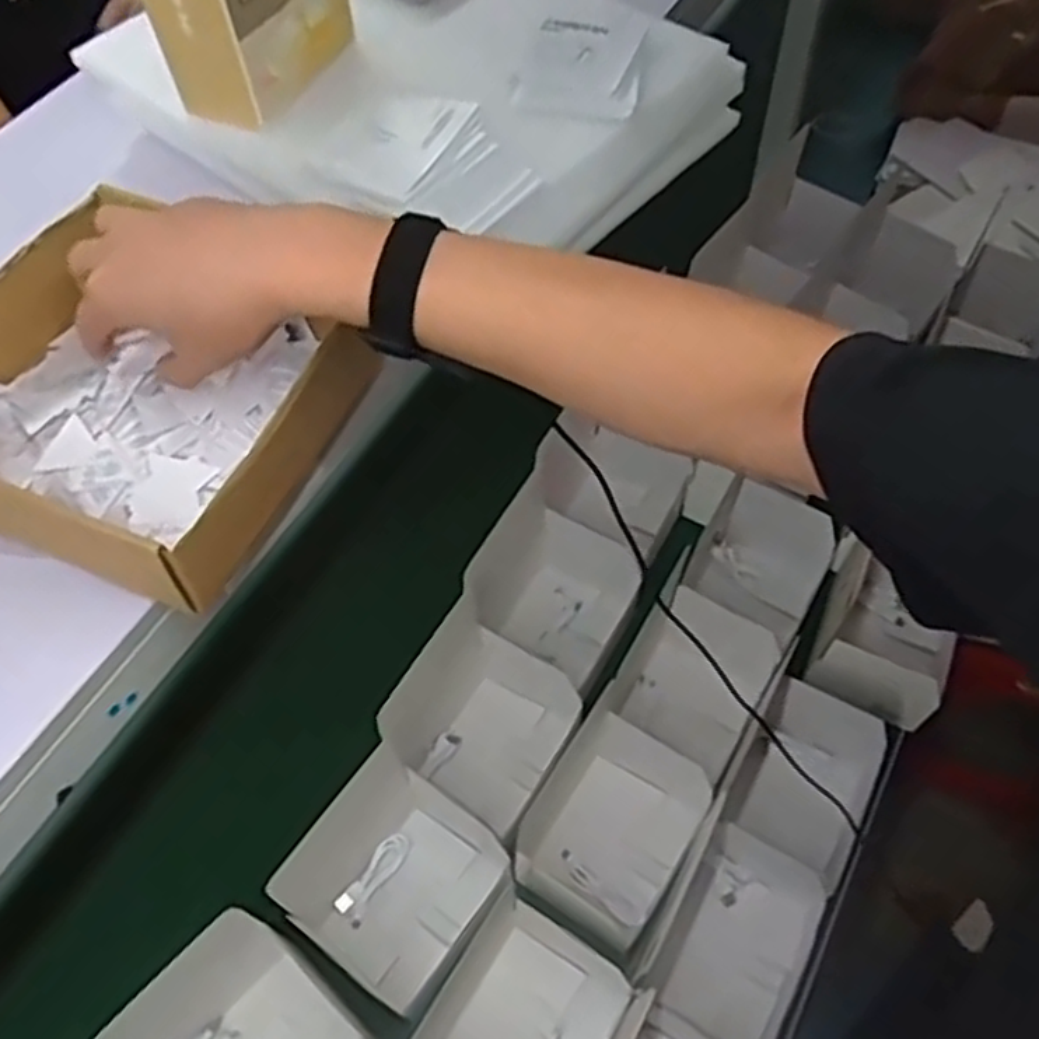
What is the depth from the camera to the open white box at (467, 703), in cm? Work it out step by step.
Opposite edges: (413, 661), (549, 766)
Physical span across the line of sight ≈ 16.0 cm
Span in pixels = √((549 − 413)² + (766 − 661)²) = 172 px
Focal length ≈ 940 px
Depth = focal length × physical span ÷ span in pixels = 940 × 16.0 ÷ 172 = 87.4 cm
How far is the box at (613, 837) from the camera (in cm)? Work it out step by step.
Opposite edges: (664, 743), (560, 914)
Physical span across the line of sight ≈ 17.2 cm
Span in pixels = √((664 − 560)² + (914 − 743)²) = 200 px
Depth = focal length × physical span ÷ span in pixels = 940 × 17.2 ÷ 200 = 80.8 cm
